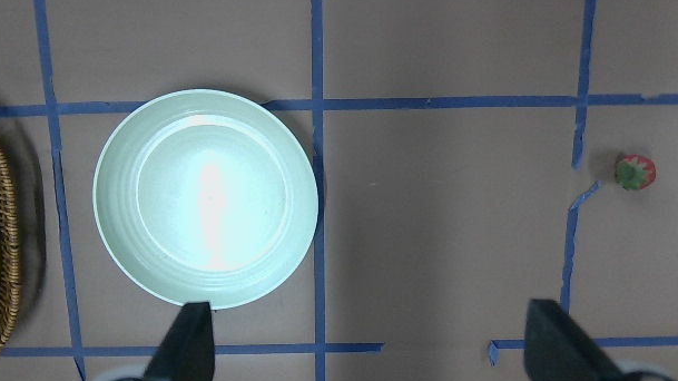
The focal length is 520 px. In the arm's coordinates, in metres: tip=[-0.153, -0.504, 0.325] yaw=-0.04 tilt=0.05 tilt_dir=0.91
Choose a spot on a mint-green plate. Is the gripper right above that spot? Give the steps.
Mint-green plate: at (204, 194)
Where the gripper would land: (341, 172)
Gap right in the picture: about -0.125 m
Gap up in the picture: about -0.018 m
Picture right, in the arm's axes = (cos(yaw), sin(yaw)) = (cos(-0.04), sin(-0.04)) = (0.999, -0.040)
Picture up, in the arm's axes = (-sin(yaw), cos(yaw)) = (0.040, 0.999)
Move = gap right * picture right + gap up * picture up = -0.125 * (0.999, -0.040) + (-0.018) * (0.040, 0.999) = (-0.126, -0.013) m
Goal = tip + move = (-0.153, -0.504) + (-0.126, -0.013) = (-0.279, -0.517) m
Length of the move = sqrt((-0.126)^2 + (-0.013)^2) = 0.127 m
Lined up (within 0.02 m)? 0.127 >= 0.02, so no
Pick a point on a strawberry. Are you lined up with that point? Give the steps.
Strawberry: at (635, 169)
Where the gripper would land: (341, 172)
Gap right in the picture: about 0.257 m
Gap up in the picture: about 0.000 m
Picture right, in the arm's axes = (cos(yaw), sin(yaw)) = (cos(-0.04), sin(-0.04)) = (0.999, -0.040)
Picture up, in the arm's axes = (-sin(yaw), cos(yaw)) = (0.040, 0.999)
Move = gap right * picture right + gap up * picture up = 0.257 * (0.999, -0.040) + 0.000 * (0.040, 0.999) = (0.257, -0.010) m
Goal = tip + move = (-0.153, -0.504) + (0.257, -0.010) = (0.104, -0.514) m
Length of the move = sqrt(0.257^2 + (-0.010)^2) = 0.257 m
Lined up (within 0.02 m)? 0.257 >= 0.02, so no
